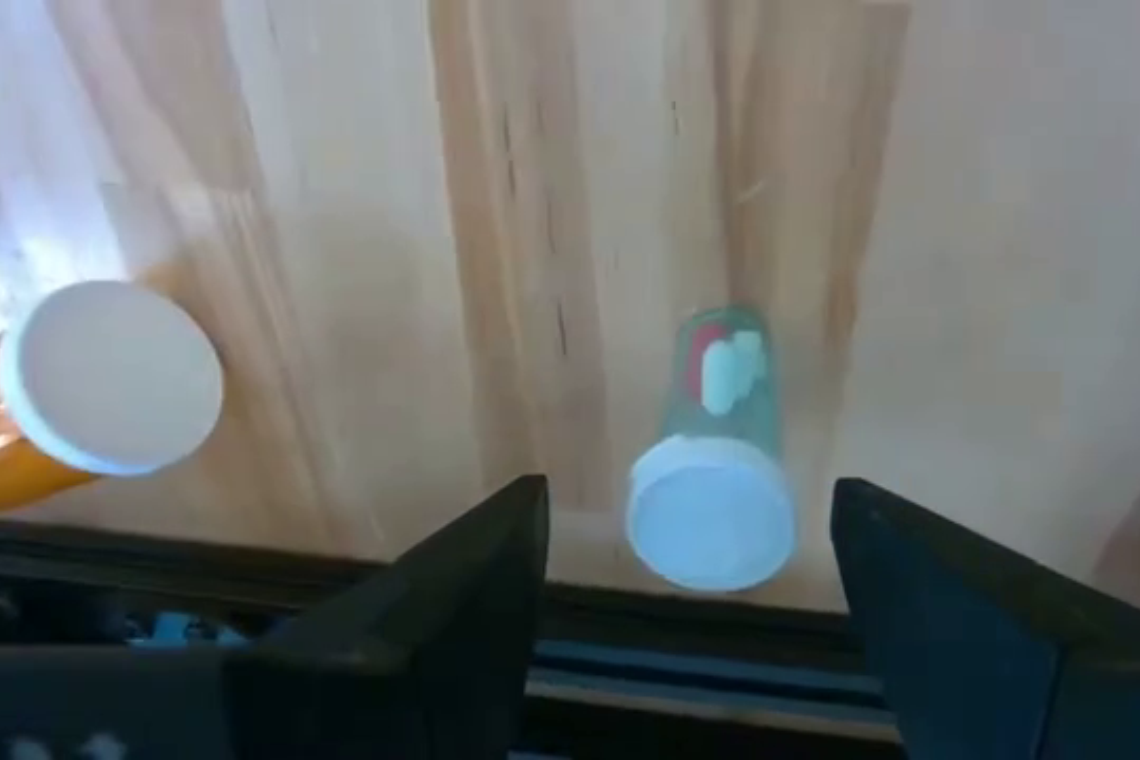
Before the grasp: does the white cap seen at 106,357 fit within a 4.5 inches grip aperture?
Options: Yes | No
Yes
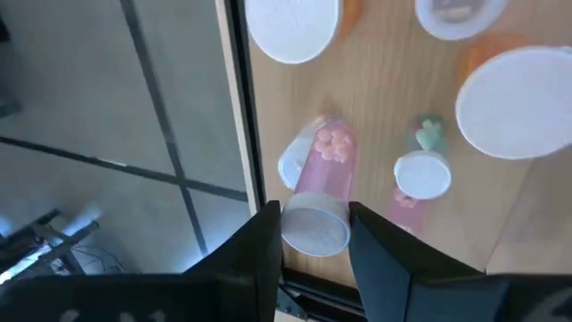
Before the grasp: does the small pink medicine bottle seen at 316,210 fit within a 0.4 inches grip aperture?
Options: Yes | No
No
